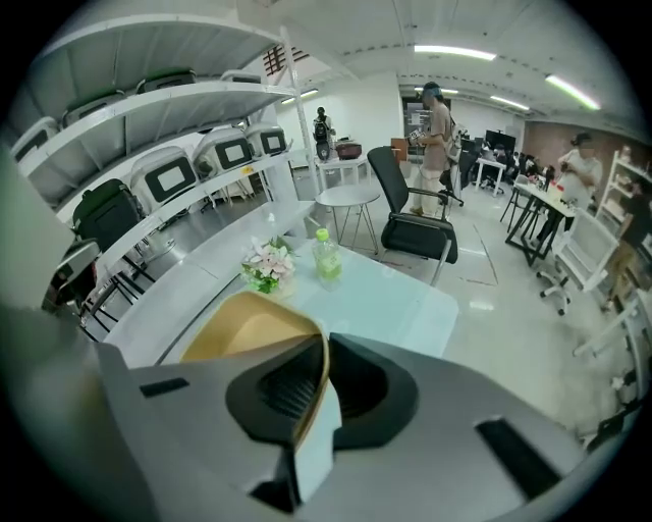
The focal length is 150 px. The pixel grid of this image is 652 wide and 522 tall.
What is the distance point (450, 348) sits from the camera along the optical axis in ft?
2.481

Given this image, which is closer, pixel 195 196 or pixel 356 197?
pixel 195 196

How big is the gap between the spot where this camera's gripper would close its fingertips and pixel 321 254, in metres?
0.282

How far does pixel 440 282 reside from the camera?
114.3 cm

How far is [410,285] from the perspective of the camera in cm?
43.2

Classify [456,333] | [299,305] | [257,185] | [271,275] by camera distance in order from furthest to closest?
[257,185] → [456,333] → [299,305] → [271,275]

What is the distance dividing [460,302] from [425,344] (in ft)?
3.538

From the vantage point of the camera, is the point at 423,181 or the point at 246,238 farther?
the point at 423,181

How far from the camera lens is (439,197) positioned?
0.966 metres

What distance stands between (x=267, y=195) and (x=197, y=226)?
2.725 metres

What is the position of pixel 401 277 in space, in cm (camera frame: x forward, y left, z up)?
(45.9, -24.6, -6.4)

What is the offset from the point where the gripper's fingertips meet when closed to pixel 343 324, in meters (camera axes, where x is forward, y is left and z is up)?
(0.279, -0.056, -0.124)

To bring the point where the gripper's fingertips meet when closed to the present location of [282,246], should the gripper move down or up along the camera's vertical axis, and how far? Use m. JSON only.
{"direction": "up", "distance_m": 0.086}

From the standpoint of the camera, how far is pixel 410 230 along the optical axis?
0.964 meters

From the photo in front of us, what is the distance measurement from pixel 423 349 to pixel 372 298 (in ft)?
0.629

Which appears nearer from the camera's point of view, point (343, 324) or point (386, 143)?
point (343, 324)

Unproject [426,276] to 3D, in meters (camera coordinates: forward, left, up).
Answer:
(1.254, -0.928, -0.173)

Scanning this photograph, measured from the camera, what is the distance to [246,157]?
0.759 meters

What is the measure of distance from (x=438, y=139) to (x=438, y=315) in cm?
177.6

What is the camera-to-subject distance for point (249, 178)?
294.8 centimetres

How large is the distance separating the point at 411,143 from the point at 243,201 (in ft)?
11.486

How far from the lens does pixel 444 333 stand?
0.304 meters

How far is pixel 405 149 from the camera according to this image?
3.190 m

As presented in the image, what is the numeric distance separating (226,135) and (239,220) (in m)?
0.709

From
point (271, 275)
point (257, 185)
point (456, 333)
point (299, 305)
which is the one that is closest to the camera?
point (271, 275)

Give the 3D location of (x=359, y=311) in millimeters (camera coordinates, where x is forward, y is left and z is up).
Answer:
(408, -94, -149)

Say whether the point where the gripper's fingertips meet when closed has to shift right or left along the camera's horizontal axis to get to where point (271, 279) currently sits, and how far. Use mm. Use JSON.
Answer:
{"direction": "left", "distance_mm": 131}
